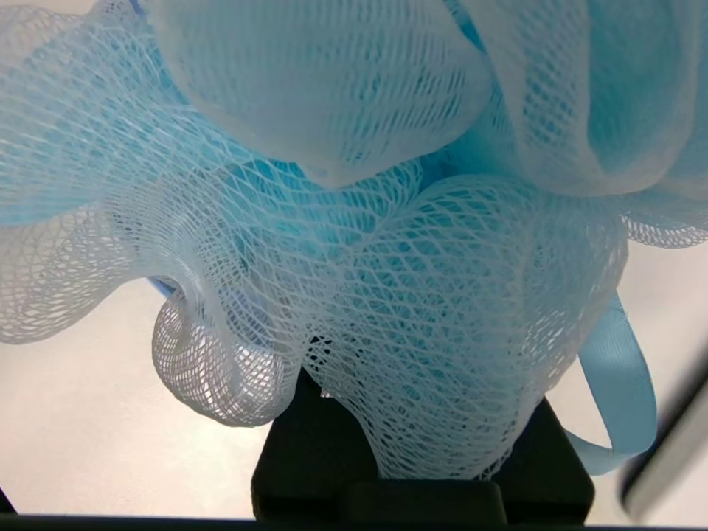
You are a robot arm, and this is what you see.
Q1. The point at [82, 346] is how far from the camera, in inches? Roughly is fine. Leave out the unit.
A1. 9

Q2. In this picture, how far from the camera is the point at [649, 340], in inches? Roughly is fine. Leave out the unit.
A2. 9

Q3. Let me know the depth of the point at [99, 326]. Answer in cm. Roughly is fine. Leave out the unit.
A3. 22

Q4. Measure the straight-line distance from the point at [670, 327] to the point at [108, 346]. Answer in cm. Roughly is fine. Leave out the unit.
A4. 27

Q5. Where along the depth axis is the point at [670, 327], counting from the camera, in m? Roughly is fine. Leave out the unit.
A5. 0.23

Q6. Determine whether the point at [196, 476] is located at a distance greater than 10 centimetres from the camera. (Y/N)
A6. Y.

